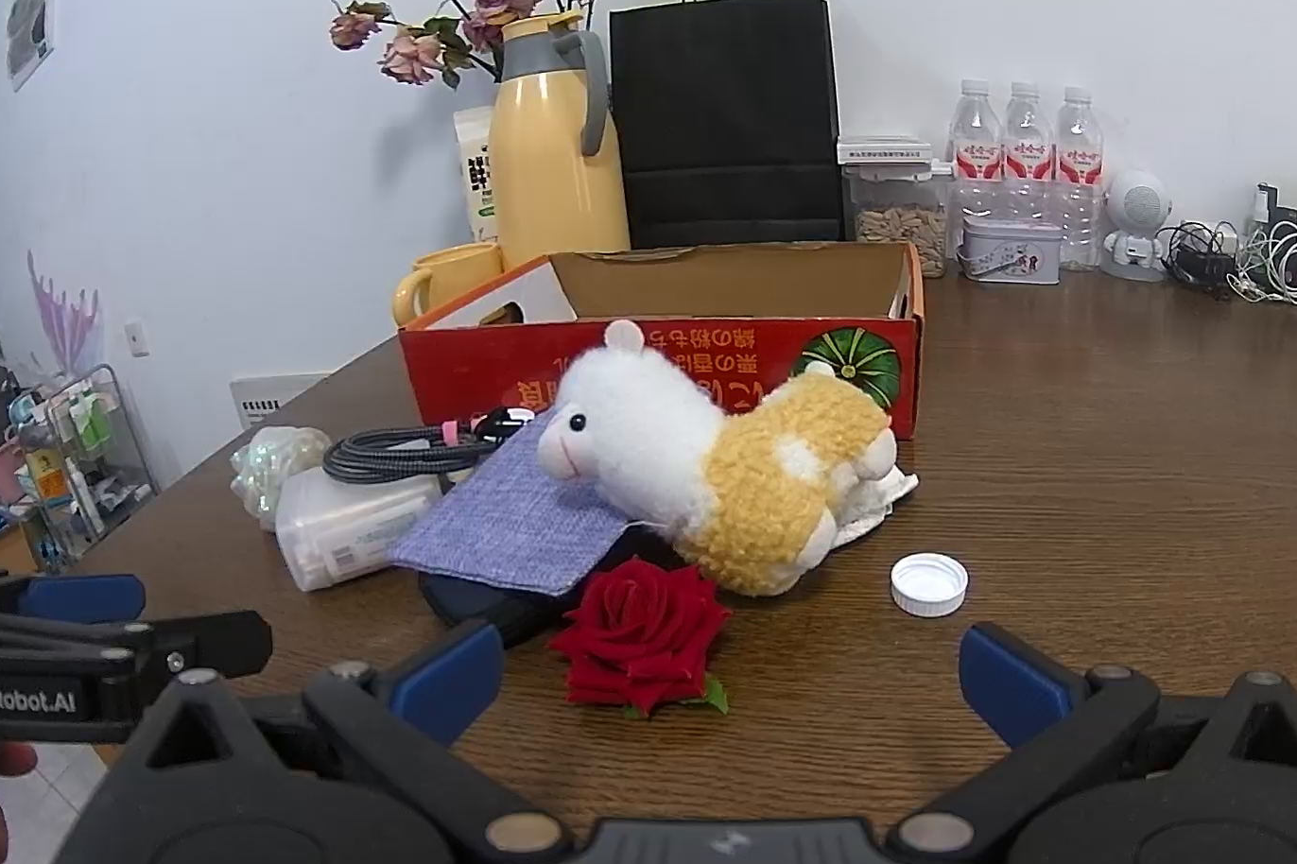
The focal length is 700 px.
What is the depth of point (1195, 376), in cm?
44.8
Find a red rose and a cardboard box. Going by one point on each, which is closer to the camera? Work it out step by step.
Red rose: at (644, 630), depth ≈ 22.0 cm
Cardboard box: at (465, 353), depth ≈ 41.4 cm
Compare the depths: 22.0 < 41.4
Closer to the camera: red rose
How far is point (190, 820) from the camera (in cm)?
4.5
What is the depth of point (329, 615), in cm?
27.7
